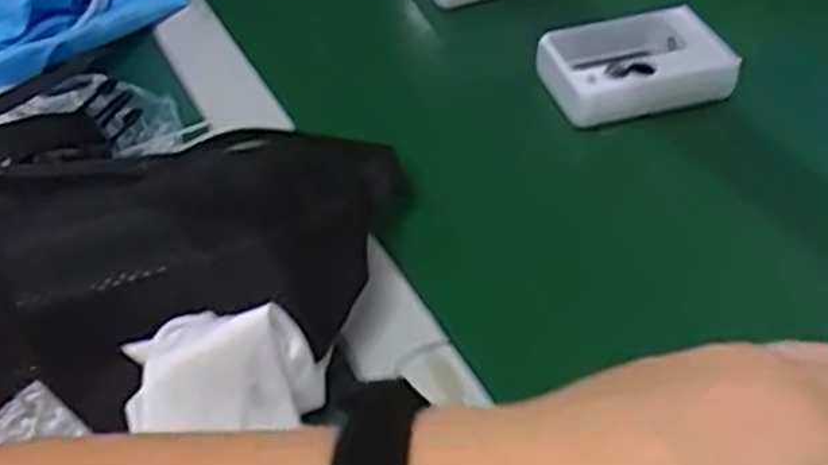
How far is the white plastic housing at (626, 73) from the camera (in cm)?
52.3
